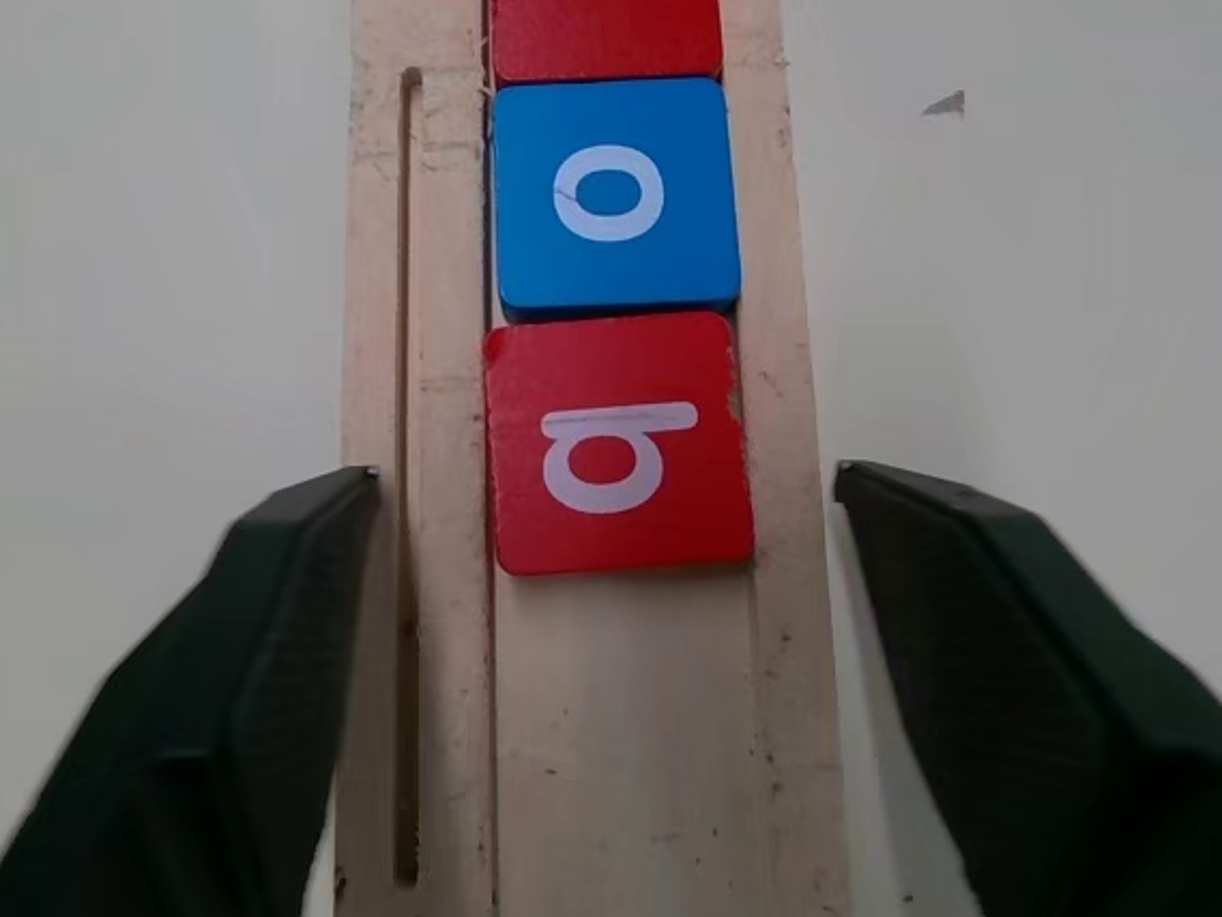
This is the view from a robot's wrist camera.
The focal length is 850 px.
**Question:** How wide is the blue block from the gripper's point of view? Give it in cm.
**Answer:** 2.9 cm

